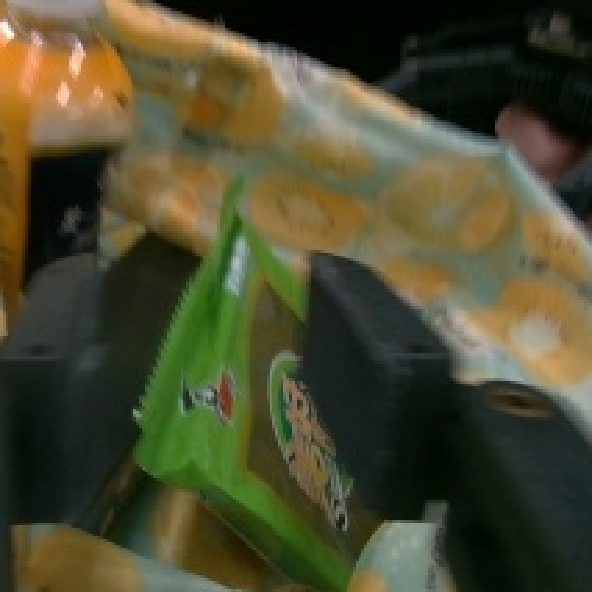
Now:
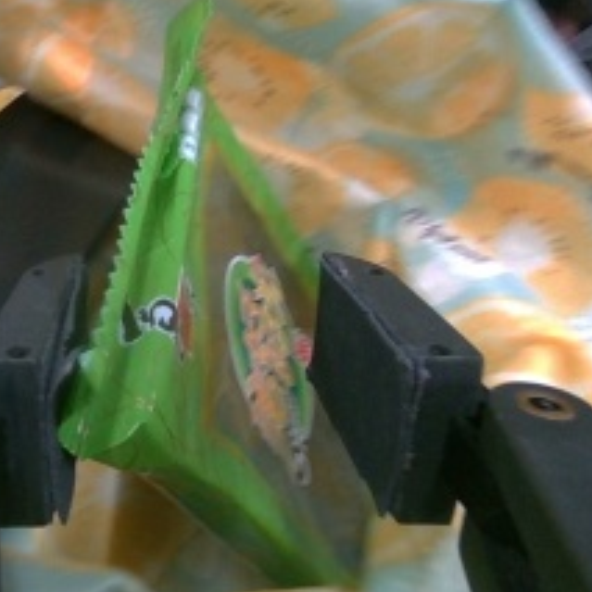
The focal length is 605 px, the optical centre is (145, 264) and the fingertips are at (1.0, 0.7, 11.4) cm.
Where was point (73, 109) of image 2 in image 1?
[185, 242]
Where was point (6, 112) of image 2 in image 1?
[139, 246]
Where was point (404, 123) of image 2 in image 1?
[439, 241]
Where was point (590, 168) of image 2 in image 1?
[572, 270]
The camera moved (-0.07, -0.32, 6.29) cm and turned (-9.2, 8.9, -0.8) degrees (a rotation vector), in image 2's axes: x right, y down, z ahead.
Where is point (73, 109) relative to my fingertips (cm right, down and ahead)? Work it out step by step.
Same point in image 1: (185, 242)
Lens distortion: small
Without the rotation = (185, 242) rotated by (9.2, -8.9, 0.8) degrees = (91, 143)
Shift in y = 143 - 109 = 34 px
Pixels from centre = 143 - 264 = -121 px
Depth = (focal length * move down - pixels from centre * move ahead) / shift = (605 * (-0.32) - (-121) * 6.29) / 34 = (-193.6 - (-761.09)) / 34 = 567.49 / 34 = 16.7 cm
Right of the camera = (x - centre x) * depth / focal length = (73 - 145) * 16.7 / 605 = -2.0 cm
Down from the camera = (y - centre y) * depth / focal length = (109 - 264) * 16.7 / 605 = -4.3 cm
From the fingertips = (right, down, depth) - fingertips = (-2.0, -4.3, 16.7) - (1.0, 0.7, 11.4) = (-3.0, -5.0, 5.3) cm
Would closing now pinch that exact spot? no
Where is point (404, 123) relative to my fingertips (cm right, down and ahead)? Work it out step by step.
Same point in image 1: (439, 241)
Lens distortion: small
Without the rotation = (439, 241) rotated by (9.2, -8.9, 0.8) degrees = (335, 150)
Shift in x = 335 - 404 = -69 px
Pixels from centre = 335 - 145 = 190 px
Depth = (focal length * move right - pixels from centre * move ahead) / shift = (605 * (-0.07) - 190 * 6.29) / (-69) = (-42.35 - 1195.1) / (-69) = -1237.45 / (-69) = 17.9 cm
Right of the camera = (x - centre x) * depth / focal length = (404 - 145) * 17.9 / 605 = 7.7 cm
Down from the camera = (y - centre y) * depth / focal length = (123 - 264) * 17.9 / 605 = -4.2 cm
From the fingertips = (right, down, depth) - fingertips = (7.7, -4.2, 17.9) - (1.0, 0.7, 11.4) = (6.7, -4.9, 6.5) cm
Would closing now pinch that exact spot? no
